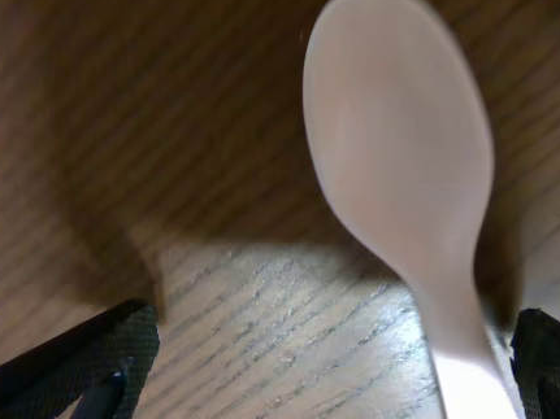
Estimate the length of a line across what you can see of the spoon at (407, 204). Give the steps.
Physical size ≈ 3.3 cm
Edges: (336, 216), (490, 192)
Apparent size = √((490 − 336)² + (216 − 192)²) = 156 px
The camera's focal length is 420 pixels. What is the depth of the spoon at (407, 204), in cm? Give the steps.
Depth = focal length × physical size ÷ apparent size = 420 × 3.3 ÷ 156 = 8.9 cm
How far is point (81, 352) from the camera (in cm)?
6.9
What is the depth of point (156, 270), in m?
0.096
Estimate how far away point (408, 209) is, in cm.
8.9
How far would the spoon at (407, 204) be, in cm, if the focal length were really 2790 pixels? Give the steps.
Depth = focal length × physical size ÷ apparent size = 2790 × 3.3 ÷ 156 = 59.0 cm
